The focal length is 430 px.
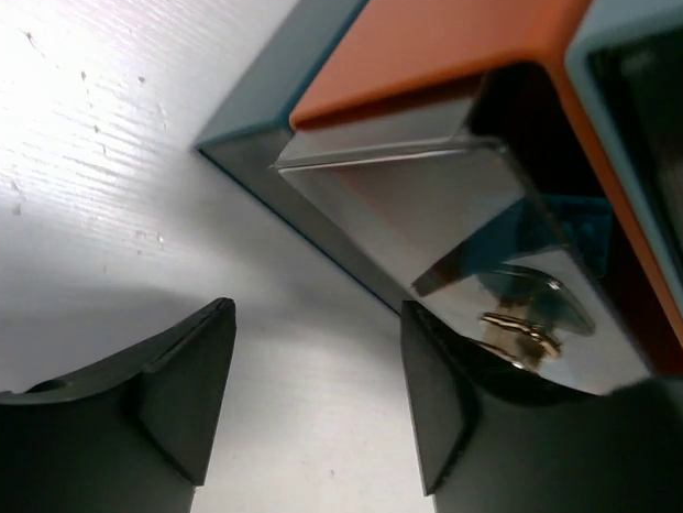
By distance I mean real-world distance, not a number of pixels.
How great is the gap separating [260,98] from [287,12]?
89 millimetres

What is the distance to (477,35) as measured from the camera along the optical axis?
0.219 ft

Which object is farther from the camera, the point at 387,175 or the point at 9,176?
the point at 9,176

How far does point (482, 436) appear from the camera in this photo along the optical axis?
0.230 feet

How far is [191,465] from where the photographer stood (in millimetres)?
106

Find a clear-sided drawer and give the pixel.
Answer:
(450, 202)

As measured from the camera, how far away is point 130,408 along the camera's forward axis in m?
0.074

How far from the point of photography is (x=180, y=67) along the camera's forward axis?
0.579ft

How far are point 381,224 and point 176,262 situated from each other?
0.108m

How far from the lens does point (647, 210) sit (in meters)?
0.071

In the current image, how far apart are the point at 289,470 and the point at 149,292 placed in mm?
125

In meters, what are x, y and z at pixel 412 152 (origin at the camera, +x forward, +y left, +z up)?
(0.078, -0.013, 0.019)

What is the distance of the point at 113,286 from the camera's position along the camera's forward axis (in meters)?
0.170

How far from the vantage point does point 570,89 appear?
0.059 meters

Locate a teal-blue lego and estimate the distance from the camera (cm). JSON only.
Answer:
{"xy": [565, 229], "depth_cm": 8.5}

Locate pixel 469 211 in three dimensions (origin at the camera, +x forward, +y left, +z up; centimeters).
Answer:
(8.9, -2.6, 0.9)

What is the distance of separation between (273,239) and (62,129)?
9.6 cm

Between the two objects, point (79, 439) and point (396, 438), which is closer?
point (79, 439)

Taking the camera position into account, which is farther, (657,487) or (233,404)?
(233,404)

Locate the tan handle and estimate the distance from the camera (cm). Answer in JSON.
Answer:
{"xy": [521, 323], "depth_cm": 12.1}
